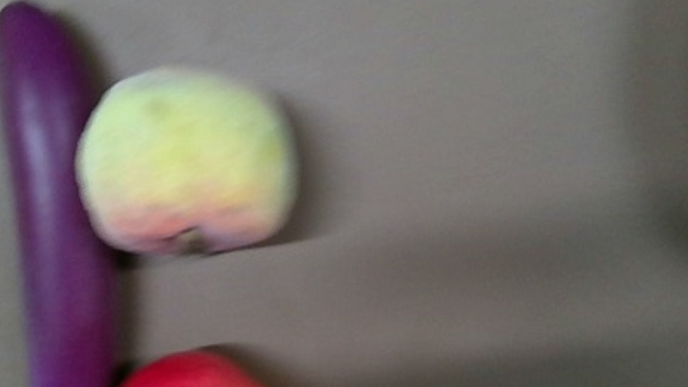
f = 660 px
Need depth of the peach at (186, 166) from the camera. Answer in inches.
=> ~8.7 inches
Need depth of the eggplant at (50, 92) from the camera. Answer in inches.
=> ~10.0 inches
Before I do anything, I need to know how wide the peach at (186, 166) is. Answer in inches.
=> ~3.0 inches
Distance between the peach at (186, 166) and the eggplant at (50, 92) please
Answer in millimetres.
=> ~73 millimetres
